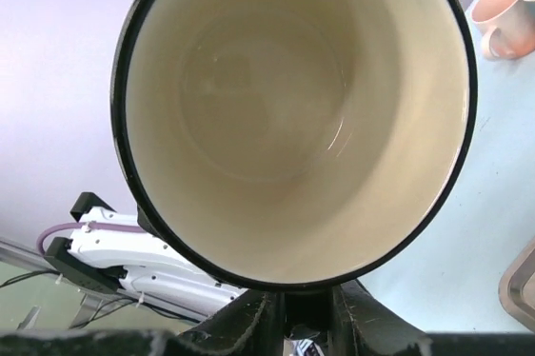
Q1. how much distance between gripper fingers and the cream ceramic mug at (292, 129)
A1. About 2 inches straight-line.

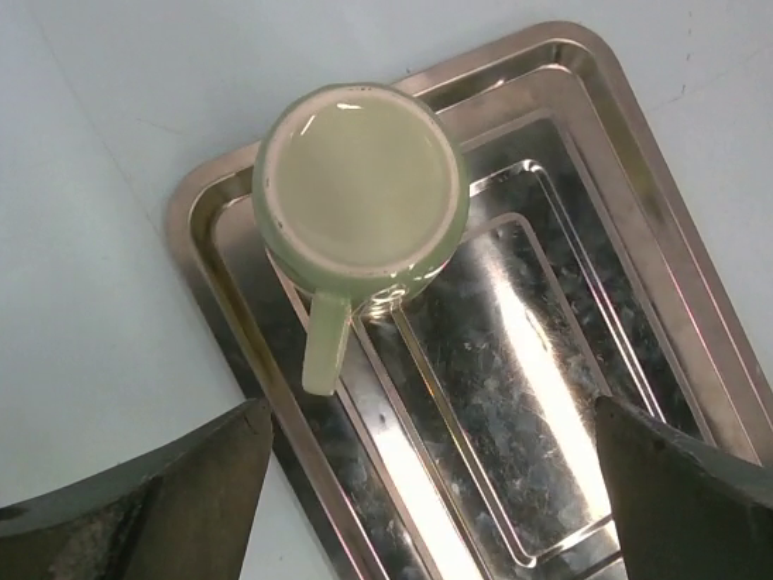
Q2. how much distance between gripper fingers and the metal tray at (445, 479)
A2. About 6 inches straight-line.

